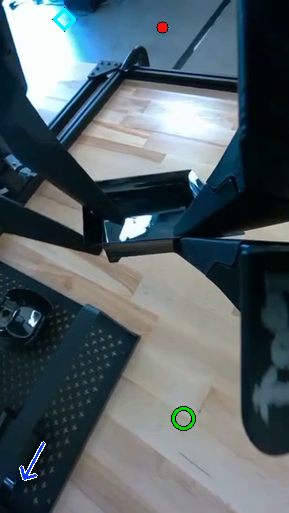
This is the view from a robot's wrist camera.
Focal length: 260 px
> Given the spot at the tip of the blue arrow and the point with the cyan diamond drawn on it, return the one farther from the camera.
the point with the cyan diamond drawn on it
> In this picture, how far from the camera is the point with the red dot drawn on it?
229.3 centimeters
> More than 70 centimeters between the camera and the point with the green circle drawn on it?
nope
